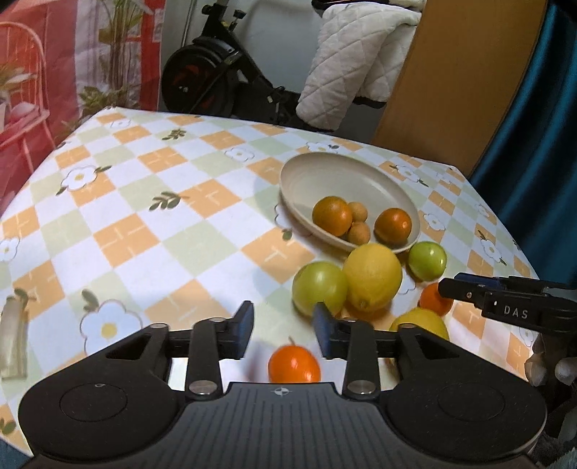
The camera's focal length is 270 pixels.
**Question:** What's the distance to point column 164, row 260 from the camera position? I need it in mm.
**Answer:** Roughly 239 millimeters.

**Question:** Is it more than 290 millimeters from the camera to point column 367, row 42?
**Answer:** Yes

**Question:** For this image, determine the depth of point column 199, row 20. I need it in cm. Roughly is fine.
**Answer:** Approximately 107 centimeters.

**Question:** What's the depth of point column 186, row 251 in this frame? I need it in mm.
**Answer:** Roughly 251 millimeters from the viewpoint.

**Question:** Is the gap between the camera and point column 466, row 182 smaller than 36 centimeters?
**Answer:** No

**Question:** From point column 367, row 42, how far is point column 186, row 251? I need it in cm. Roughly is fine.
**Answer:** Around 80 centimeters.

